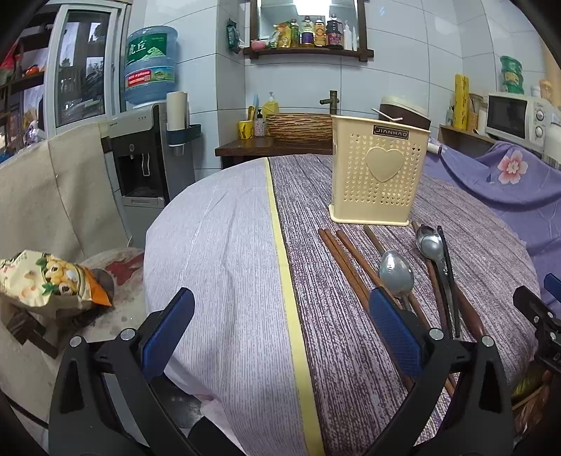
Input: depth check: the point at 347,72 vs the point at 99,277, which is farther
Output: point at 347,72
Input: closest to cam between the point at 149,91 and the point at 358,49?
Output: point at 149,91
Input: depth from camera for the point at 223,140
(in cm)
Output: 100.4
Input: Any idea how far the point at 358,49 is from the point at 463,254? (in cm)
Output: 123.6
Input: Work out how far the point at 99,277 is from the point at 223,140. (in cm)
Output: 87.0
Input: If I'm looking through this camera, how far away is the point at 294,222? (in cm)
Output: 31.9
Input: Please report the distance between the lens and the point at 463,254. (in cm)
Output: 23.2
